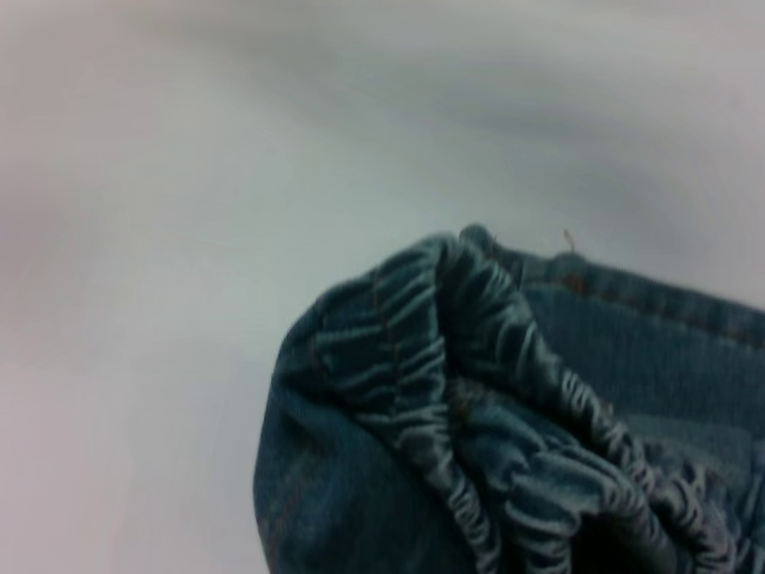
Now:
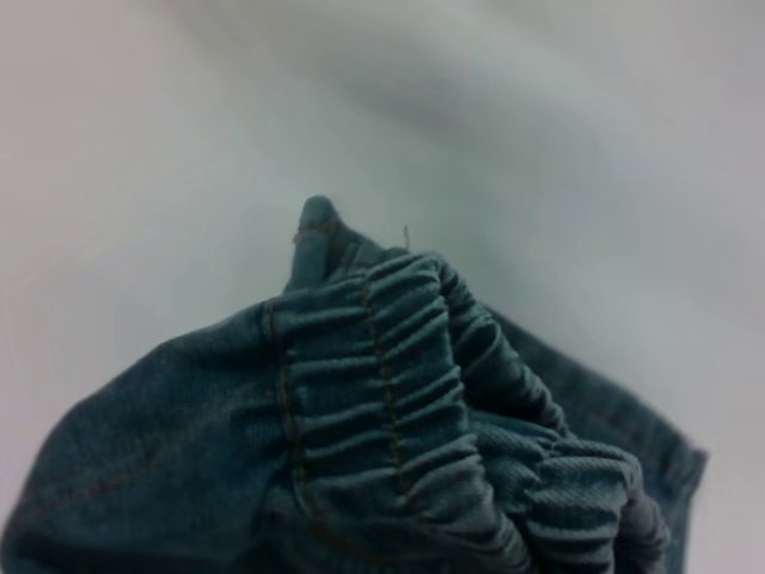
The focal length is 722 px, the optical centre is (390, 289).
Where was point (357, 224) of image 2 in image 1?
[519, 241]
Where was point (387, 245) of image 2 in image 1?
[551, 254]
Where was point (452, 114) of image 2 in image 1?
[576, 108]
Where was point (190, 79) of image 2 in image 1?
[319, 154]
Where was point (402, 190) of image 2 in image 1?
[548, 197]
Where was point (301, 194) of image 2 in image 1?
[450, 229]
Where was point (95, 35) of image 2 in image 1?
[226, 142]
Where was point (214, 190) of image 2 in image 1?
[368, 249]
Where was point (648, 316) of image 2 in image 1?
out of view
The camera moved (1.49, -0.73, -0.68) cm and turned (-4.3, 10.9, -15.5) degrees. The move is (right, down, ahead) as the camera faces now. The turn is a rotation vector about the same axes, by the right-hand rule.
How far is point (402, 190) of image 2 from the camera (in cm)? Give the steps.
Same point in image 1: (548, 197)
Lens distortion: small
Corrected for the turn = (548, 197) rotated by (4.3, -10.9, 15.5) degrees = (436, 172)
Disparity in x = 436 − 402 = 34 px
Pixels from centre = 436 − 390 = 46 px
Depth = (focal length × move right − pixels from centre × move ahead) / disparity = (722 × 1.49 − 46 × (-0.68)) / 34 = (1075.78 − (-31.28)) / 34 = 1107.06 / 34 = 32.6 cm
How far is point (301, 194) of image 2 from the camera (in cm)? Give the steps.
Same point in image 1: (450, 229)
Lens distortion: small
Corrected for the turn = (450, 229) rotated by (4.3, -10.9, 15.5) degrees = (335, 174)
Disparity in x = 335 − 301 = 34 px
Pixels from centre = 335 − 390 = -55 px
Depth = (focal length × move right − pixels from centre × move ahead) / disparity = (722 × 1.49 − (-55) × (-0.68)) / 34 = (1075.78 − 37.4) / 34 = 1038.38 / 34 = 30.5 cm
